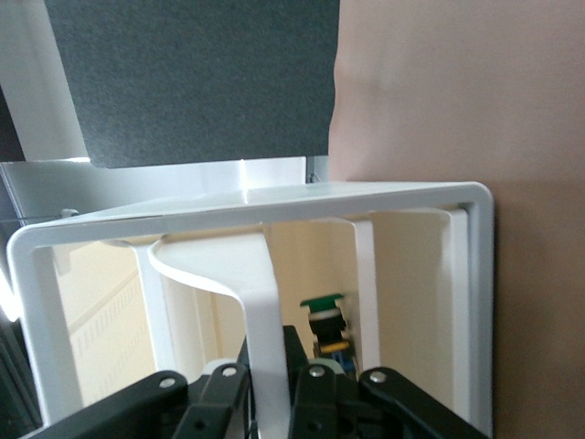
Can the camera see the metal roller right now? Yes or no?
no
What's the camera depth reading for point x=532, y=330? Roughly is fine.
21 centimeters
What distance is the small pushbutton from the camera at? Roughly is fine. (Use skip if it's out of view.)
29 centimeters
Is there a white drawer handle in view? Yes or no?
yes
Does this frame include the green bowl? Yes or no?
no
